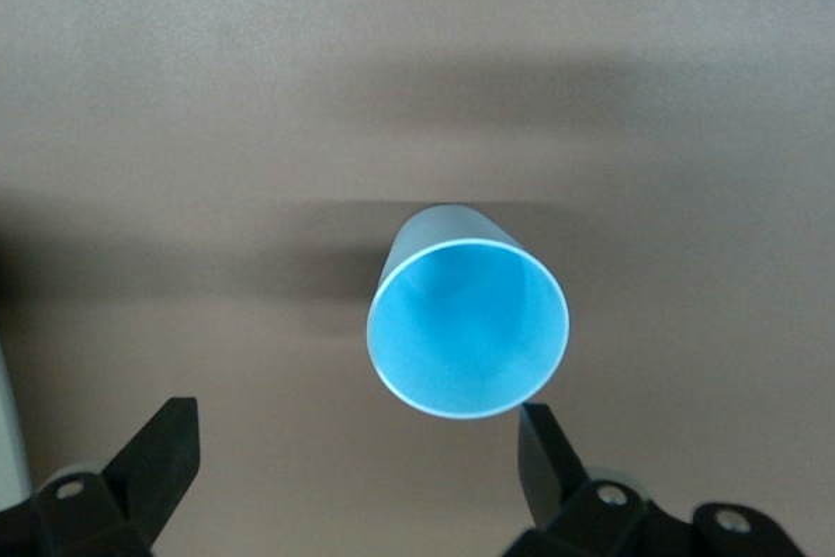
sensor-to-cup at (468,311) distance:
27.9 cm
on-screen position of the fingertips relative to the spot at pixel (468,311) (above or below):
below
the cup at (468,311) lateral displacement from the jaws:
right: 4.8 cm
